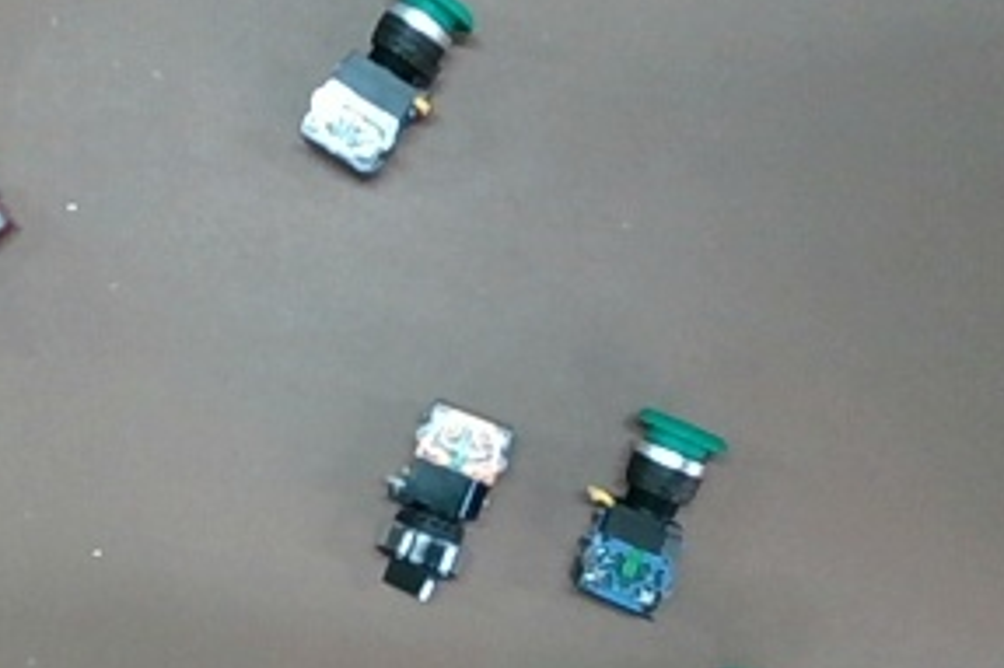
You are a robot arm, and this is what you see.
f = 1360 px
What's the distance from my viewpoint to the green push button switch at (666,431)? About 53.4 cm.
